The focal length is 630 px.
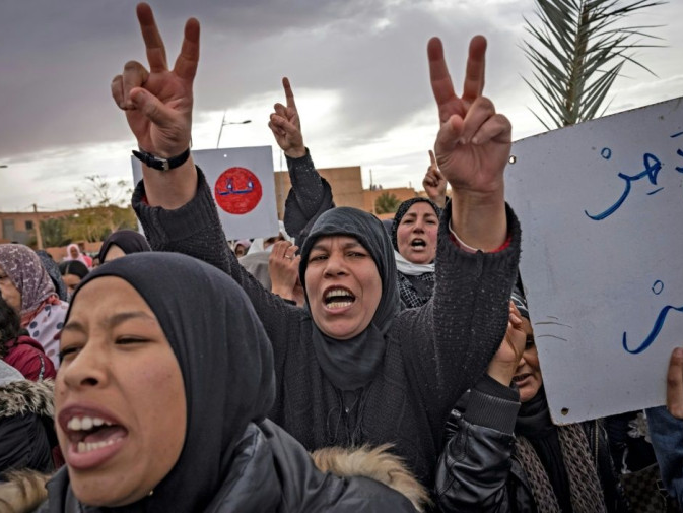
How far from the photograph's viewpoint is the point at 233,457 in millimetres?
1309

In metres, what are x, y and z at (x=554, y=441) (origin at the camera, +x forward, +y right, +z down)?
(2.20, 0.75, 0.65)

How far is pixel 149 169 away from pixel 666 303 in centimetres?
160

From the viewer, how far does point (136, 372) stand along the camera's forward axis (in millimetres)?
1196

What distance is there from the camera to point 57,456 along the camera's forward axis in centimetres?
271

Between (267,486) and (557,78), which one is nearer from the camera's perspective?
(267,486)

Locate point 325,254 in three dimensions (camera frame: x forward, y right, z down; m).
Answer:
(2.50, -0.06, -0.01)

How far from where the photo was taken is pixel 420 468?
6.46 feet

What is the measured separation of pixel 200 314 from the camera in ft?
4.29

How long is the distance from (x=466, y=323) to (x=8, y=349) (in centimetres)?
262

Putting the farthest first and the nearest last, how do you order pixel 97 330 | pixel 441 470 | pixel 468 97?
pixel 441 470, pixel 468 97, pixel 97 330

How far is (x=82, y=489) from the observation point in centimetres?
117

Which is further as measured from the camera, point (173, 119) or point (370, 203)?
point (370, 203)

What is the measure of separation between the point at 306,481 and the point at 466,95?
983 millimetres

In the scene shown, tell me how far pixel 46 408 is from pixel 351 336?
1.35 meters

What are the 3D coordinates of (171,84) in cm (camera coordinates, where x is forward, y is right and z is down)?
(176, -48, -48)

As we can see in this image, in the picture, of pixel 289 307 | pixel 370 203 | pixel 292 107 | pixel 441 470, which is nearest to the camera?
pixel 441 470

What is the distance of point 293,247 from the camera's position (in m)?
3.79

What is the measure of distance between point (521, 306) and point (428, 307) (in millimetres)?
567

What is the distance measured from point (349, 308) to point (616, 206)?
981 mm

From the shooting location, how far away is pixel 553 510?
2.00 metres

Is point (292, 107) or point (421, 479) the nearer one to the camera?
point (421, 479)

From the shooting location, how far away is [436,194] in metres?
4.94
